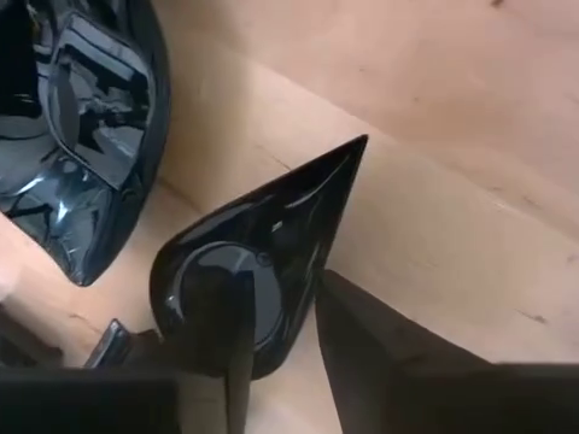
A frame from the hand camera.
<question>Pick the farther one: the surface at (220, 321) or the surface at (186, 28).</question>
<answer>The surface at (186, 28).</answer>
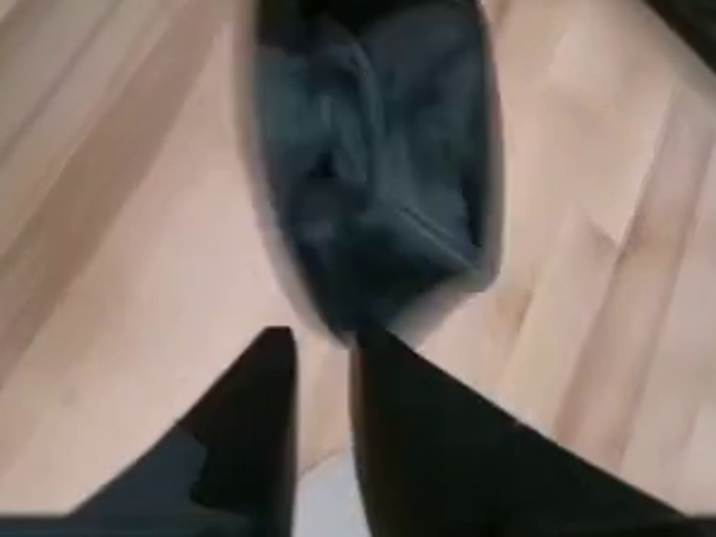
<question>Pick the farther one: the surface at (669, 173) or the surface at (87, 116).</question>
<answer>The surface at (669, 173).</answer>
